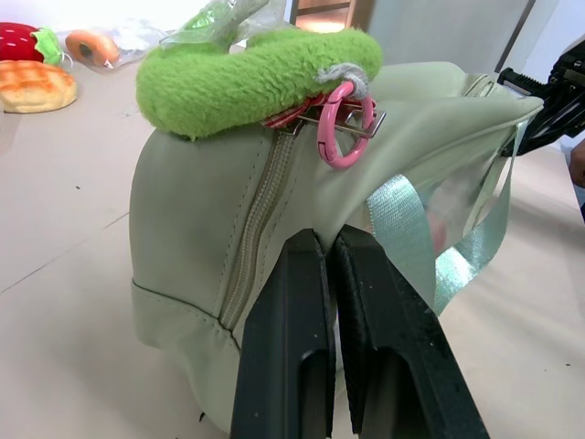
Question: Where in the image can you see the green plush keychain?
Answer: (249, 77)

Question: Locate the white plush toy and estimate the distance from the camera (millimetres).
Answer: The camera can't see the white plush toy from here.

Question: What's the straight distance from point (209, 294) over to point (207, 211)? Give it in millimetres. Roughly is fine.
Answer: approximately 32mm

